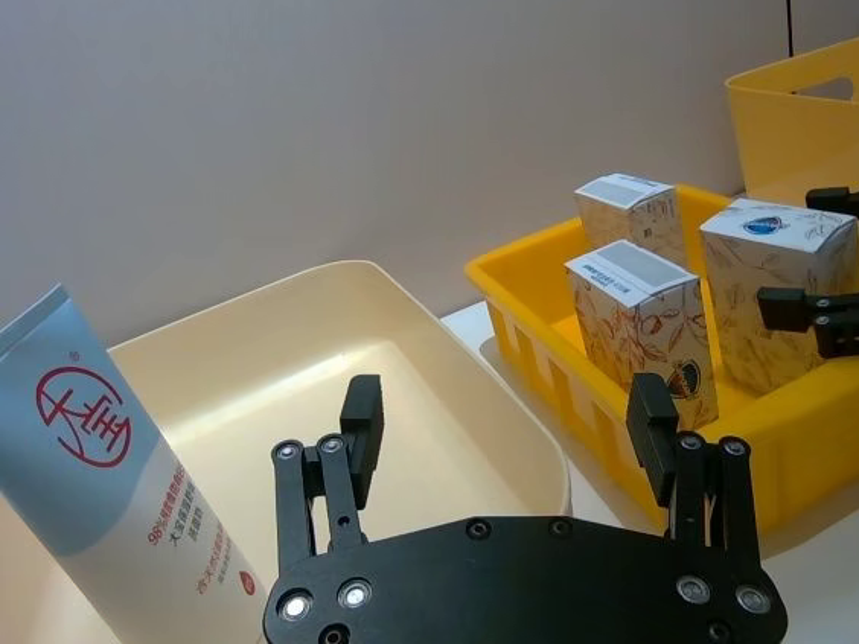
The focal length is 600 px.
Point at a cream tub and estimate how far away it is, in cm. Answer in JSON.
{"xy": [306, 296], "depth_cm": 45.7}
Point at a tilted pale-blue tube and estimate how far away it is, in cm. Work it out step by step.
Position in the image: (92, 463)
Edge pixels: (40, 541), (173, 453)
Size in pixels = sqrt((173 - 40)^2 + (541 - 453)^2) = 159 px
Actual size ≈ 5.3 cm
Depth = focal length * actual size / size in pixels = 600 * 5.3 / 159 = 20.0 cm
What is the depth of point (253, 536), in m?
0.331
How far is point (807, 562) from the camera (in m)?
0.237
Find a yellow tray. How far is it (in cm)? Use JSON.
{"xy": [792, 446], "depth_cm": 23.2}
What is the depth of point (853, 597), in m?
0.222
